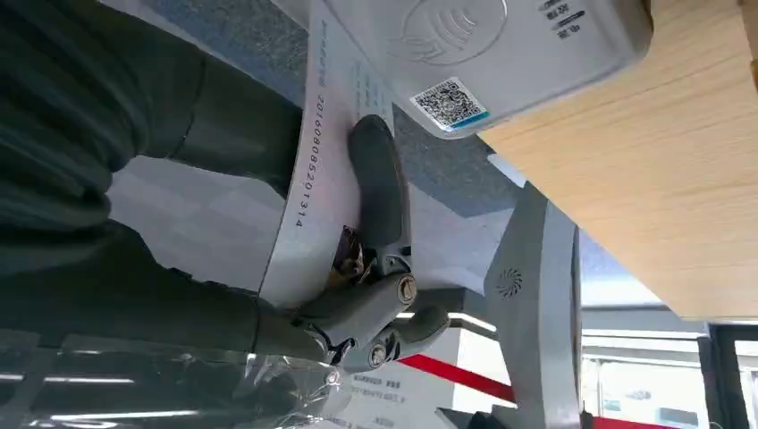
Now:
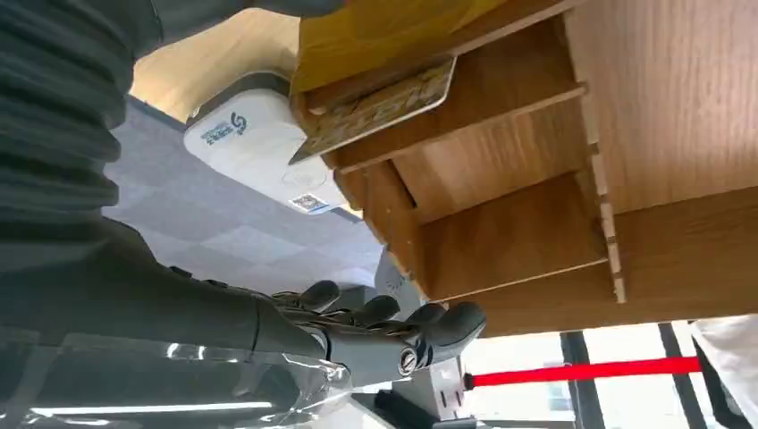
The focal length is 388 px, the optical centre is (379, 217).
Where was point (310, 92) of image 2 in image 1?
out of view
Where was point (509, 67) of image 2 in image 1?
out of view
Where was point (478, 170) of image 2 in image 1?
out of view
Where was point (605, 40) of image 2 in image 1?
out of view
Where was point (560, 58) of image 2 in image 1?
out of view
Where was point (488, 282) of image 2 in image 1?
out of view
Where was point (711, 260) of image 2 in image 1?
out of view
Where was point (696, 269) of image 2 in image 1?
out of view
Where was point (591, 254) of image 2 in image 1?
out of view
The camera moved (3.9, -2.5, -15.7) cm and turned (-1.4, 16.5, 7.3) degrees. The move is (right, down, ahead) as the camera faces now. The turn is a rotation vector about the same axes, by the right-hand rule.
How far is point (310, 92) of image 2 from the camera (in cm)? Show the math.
Same point in image 1: out of view, so can't triangulate
Depth by eye ≈ 15.6 cm
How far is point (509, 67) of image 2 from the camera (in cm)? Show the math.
Same point in image 1: out of view, so can't triangulate
Depth by eye ≈ 14.5 cm
